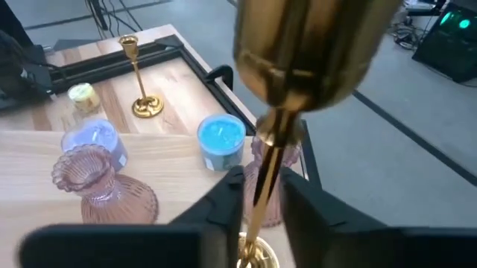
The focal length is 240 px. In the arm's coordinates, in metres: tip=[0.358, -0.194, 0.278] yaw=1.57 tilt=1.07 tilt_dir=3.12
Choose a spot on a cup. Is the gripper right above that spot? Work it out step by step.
Cup: pixel (305, 45)
Spot straight below the gripper: (262, 176)
Gap right in the picture ≈ 0.003 m
Gap up in the picture ≈ -0.001 m
Picture right, in the arm's axes = (cos(yaw), sin(yaw)) = (cos(1.57), sin(1.57)) = (0.001, 1.000)
Picture up, in the arm's axes = (-sin(yaw), cos(yaw)) = (-1.000, 0.001)
Move = gap right * picture right + gap up * picture up = 0.003 * (0.001, 1.000) + (-0.001) * (-1.000, 0.001) = (0.001, 0.003) m
New position = tip + move = (0.358, -0.194) + (0.001, 0.003) = (0.359, -0.191) m
Length of the move = sqrt(0.001^2 + 0.003^2) = 0.003 m
Lined up (within 0.02 m)? 0.003 < 0.02, so yes
